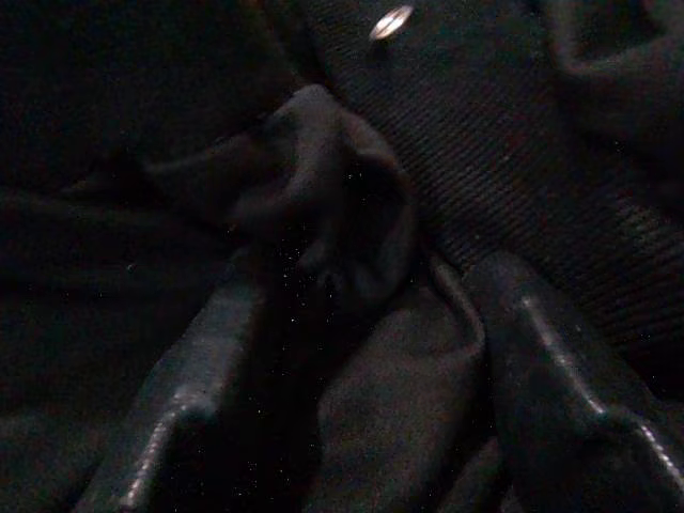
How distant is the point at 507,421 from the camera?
0.07 meters

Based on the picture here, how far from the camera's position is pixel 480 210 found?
9.5 cm

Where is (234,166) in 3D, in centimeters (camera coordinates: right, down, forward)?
(-2.0, -1.6, 7.9)

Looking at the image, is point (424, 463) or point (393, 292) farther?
point (393, 292)

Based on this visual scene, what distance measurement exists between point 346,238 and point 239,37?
0.139ft

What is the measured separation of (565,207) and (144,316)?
9.1 centimetres

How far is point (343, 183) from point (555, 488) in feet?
0.20

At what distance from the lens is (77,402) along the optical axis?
0.261 feet

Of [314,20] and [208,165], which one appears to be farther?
[314,20]

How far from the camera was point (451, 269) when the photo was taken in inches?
3.79

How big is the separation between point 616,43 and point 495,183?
0.03 m

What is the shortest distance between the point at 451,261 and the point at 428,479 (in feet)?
0.15

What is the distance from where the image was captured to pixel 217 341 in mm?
63

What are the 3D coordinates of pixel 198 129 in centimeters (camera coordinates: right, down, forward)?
(-2.6, -2.2, 7.9)

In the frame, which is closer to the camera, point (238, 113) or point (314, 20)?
point (238, 113)

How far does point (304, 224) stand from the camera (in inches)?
3.35

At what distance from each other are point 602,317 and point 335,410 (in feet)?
0.18

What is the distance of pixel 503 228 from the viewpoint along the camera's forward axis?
0.09m

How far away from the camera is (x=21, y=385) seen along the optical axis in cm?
7.6

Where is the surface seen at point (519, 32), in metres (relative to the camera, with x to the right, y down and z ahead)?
(0.036, -0.044, 0.087)

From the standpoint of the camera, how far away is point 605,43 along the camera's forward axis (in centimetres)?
7.8
